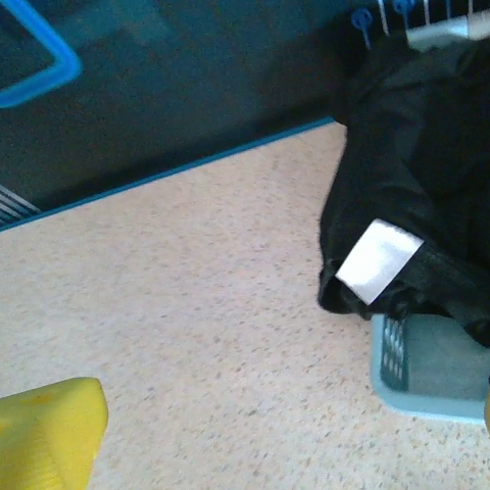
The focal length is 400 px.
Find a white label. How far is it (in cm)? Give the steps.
Location: (385, 247)
Opposite edges: (351, 289), (400, 229)
Size in the image = √((400 − 351)² + (289 − 229)²) = 77 px
True size ≈ 4.6 cm
Distance = focal length × true size ÷ size in the image = 400 × 4.6 ÷ 77 = 23.9 cm
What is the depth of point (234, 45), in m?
0.37
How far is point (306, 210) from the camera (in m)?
0.39
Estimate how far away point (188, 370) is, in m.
0.36
